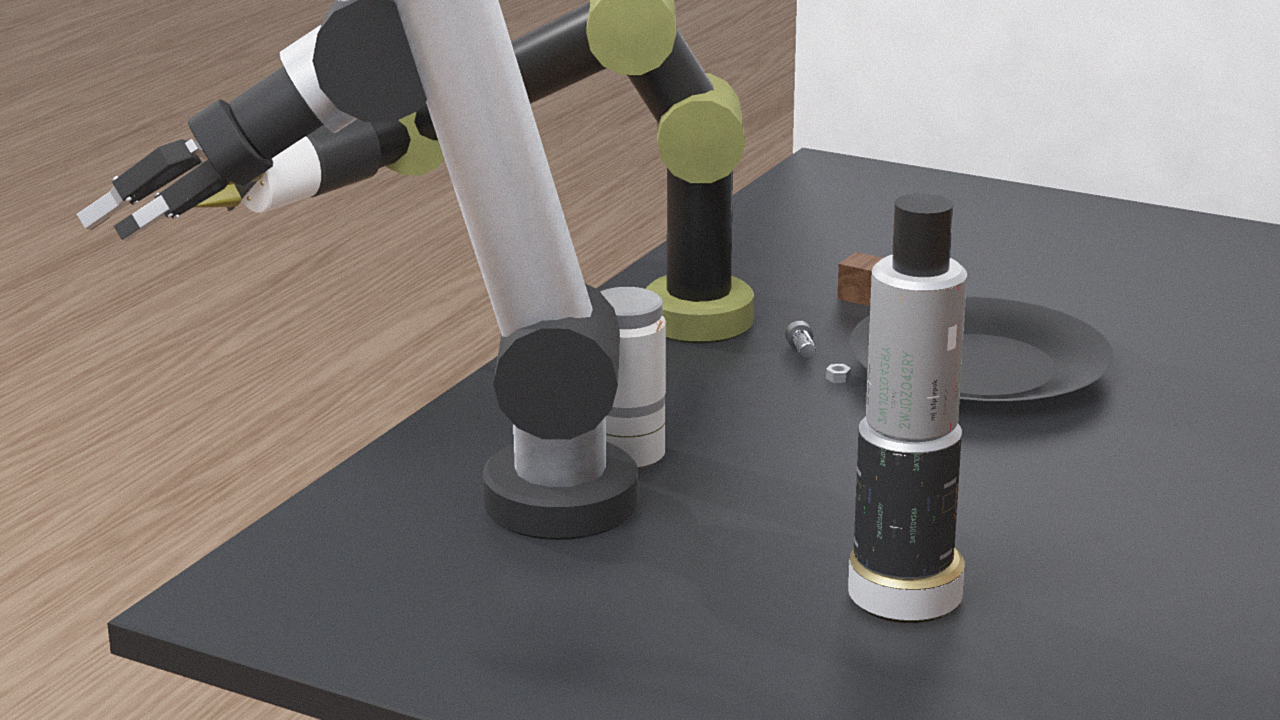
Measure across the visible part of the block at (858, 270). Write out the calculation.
True size ≈ 4.8 cm
Edge pixels: (851, 301), (862, 253)
Apparent size = √((862 - 851)² + (301 - 253)²) = 49 px
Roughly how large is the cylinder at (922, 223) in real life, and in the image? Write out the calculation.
True size ≈ 5.7 cm
Edge pixels: (920, 276), (924, 194)
Apparent size = √((924 - 920)² + (276 - 194)²) = 82 px
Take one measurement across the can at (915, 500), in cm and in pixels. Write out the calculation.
True size ≈ 7.2 cm
Edge pixels: (856, 497), (956, 503)
Apparent size = √((956 - 856)² + (503 - 497)²) = 100 px
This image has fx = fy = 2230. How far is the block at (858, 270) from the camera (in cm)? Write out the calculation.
Depth = focal length · true size / apparent size = 2230 · 4.8 / 49 = 218.4 cm
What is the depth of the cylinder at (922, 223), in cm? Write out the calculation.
Depth = focal length · true size / apparent size = 2230 · 5.7 / 82 = 155.0 cm
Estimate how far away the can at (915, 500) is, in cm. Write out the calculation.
Depth = focal length · true size / apparent size = 2230 · 7.2 / 100 = 160.6 cm
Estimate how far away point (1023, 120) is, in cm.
249.5
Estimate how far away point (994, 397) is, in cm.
196.9
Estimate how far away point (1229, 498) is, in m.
1.82
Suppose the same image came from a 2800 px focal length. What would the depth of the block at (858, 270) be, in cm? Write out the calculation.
Depth = focal length · true size / apparent size = 2800 · 4.8 / 49 = 274.3 cm
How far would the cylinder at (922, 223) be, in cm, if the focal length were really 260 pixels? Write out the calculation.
Depth = focal length · true size / apparent size = 260 · 5.7 / 82 = 18.1 cm
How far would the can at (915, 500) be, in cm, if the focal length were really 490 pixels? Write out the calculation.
Depth = focal length · true size / apparent size = 490 · 7.2 / 100 = 35.3 cm
